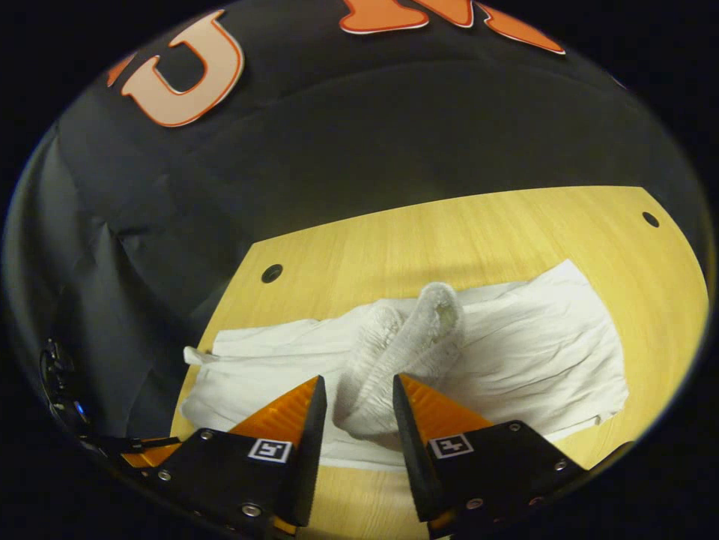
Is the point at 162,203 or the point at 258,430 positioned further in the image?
the point at 162,203

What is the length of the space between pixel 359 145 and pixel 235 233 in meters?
0.347

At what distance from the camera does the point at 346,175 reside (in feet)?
1.314

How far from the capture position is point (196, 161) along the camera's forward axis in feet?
1.126

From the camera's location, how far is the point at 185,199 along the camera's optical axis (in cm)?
38.2

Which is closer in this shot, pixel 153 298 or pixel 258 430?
pixel 258 430

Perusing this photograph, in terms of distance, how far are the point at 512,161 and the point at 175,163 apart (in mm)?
631

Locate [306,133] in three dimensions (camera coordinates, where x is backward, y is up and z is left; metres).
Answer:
(-0.331, 0.258, 0.085)

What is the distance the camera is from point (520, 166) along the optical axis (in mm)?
327

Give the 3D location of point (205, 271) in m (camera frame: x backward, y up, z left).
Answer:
(-0.514, -0.001, 0.386)

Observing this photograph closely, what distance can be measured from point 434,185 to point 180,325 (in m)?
0.767

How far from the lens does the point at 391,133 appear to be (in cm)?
32.6

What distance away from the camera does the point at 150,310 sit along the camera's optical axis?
18.63 inches

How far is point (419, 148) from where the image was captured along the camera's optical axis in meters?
0.343

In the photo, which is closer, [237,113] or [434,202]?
[237,113]

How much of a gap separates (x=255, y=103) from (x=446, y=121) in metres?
0.307

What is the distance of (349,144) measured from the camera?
0.349m
